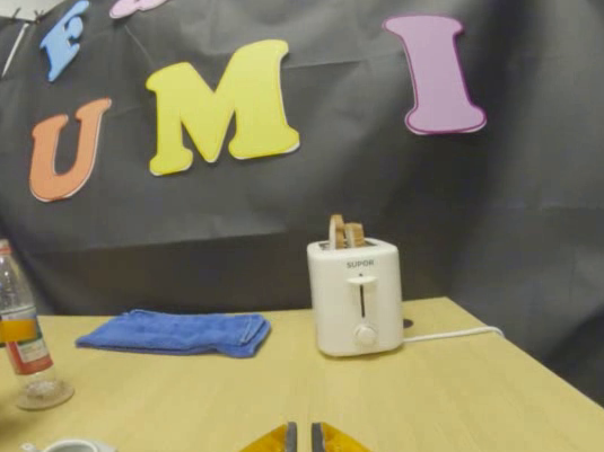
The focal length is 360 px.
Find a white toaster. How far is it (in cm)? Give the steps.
Location: (355, 275)
Opposite edges: (312, 300), (401, 294)
Span in pixels = sqrt((401 - 312)^2 + (300 - 294)^2) = 89 px
Physical span ≈ 12.1 cm
Depth = focal length * physical span / span in pixels = 360 * 12.1 / 89 = 48.9 cm
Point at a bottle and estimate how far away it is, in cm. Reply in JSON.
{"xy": [49, 391], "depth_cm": 35.0}
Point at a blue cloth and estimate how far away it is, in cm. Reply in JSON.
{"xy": [149, 331], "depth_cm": 60.1}
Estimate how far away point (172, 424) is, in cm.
32.3
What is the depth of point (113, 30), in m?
0.72
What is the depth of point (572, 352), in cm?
56.1
